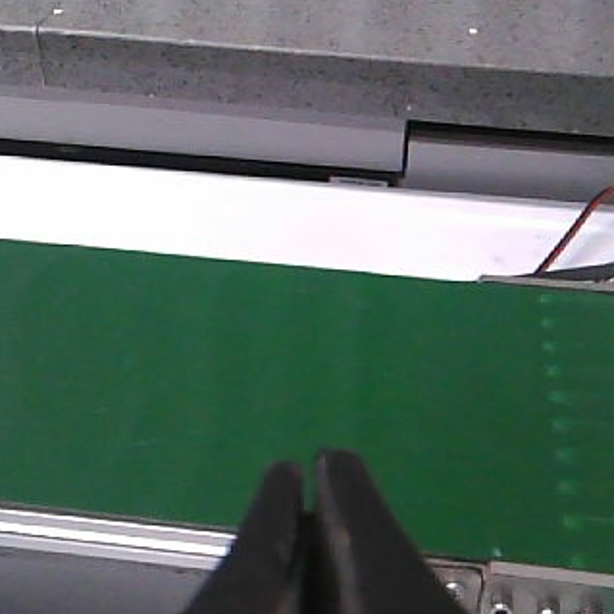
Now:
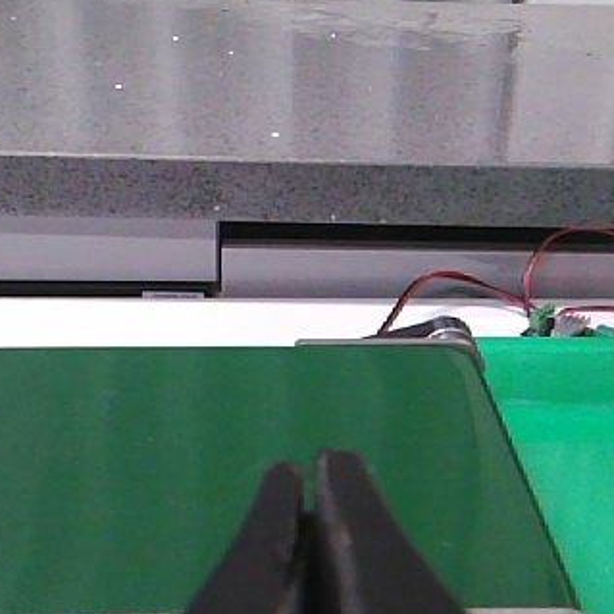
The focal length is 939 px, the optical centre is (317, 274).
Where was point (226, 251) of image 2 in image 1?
[412, 144]
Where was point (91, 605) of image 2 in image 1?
hidden
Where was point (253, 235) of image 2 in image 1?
[440, 131]
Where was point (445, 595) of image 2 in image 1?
on the gripper
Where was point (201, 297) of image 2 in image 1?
[384, 186]
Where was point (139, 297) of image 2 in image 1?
[326, 182]
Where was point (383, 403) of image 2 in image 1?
[563, 349]
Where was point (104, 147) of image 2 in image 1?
[305, 40]
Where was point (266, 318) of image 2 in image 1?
[448, 216]
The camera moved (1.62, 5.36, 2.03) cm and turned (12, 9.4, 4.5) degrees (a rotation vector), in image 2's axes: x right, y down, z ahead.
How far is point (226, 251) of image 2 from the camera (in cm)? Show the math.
In image 1: (412, 144)
Lens distortion: small
Corrected for the turn = (412, 144) rotated by (-12, -9.4, -4.5) degrees = (254, 341)
Parallax in y = 341 - 251 = 90 px
Pixels from centre = 341 - 274 = 67 px
Depth = (focal length * move down - pixels from centre * move ahead) / parallax = (939 * 5.36 - 67 * 2.03) / 90 = (5033.04 - 136.01) / 90 = 4897.03 / 90 = 54.4 cm
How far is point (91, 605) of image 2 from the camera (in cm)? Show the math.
In image 1: hidden, so can't triangulate
Depth by eye ~ 26.0 cm
